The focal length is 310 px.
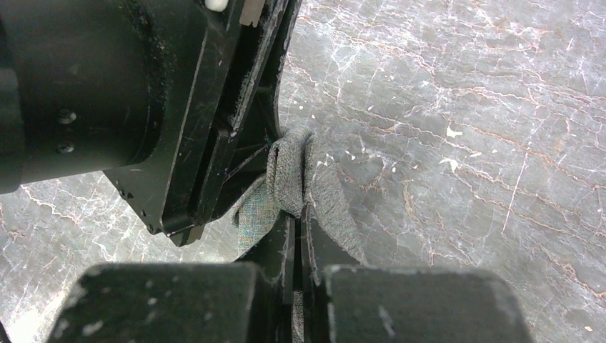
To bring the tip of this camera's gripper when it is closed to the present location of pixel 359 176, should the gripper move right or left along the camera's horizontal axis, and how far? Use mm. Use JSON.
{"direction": "right", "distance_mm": 45}

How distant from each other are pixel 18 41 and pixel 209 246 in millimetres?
191

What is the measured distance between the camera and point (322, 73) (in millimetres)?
261

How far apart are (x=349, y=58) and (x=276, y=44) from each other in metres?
0.174

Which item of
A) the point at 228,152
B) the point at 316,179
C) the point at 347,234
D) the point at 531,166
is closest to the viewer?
the point at 228,152

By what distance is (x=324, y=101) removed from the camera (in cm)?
25.3

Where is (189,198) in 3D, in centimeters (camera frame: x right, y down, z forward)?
(-4.0, 0.9, 11.1)

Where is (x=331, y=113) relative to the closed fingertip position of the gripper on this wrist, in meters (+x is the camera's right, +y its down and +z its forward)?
(0.026, -0.065, 0.100)

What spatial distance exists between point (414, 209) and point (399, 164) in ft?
0.112

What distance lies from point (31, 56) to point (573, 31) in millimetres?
328

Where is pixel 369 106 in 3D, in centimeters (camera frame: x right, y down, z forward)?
(5.4, -5.3, 24.6)

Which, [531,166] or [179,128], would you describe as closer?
[179,128]

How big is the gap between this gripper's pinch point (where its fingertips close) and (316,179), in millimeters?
16

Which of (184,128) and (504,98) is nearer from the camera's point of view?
(184,128)

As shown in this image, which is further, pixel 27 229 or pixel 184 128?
pixel 27 229

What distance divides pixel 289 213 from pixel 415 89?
0.569ft

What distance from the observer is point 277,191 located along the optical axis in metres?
0.129

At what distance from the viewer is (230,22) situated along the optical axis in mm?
78

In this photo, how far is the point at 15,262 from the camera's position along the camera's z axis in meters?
0.257

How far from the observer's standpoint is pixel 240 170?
5.97 inches

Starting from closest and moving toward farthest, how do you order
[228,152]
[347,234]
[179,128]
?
[179,128]
[228,152]
[347,234]

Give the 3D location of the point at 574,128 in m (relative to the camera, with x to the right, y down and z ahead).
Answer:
(0.193, -0.031, 0.216)

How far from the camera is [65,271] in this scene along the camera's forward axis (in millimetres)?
247

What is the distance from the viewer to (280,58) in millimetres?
108

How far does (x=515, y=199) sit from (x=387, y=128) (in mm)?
100

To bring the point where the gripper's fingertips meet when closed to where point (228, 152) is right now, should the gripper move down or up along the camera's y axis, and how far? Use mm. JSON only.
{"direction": "up", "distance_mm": 24}

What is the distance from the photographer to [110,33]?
0.077 m
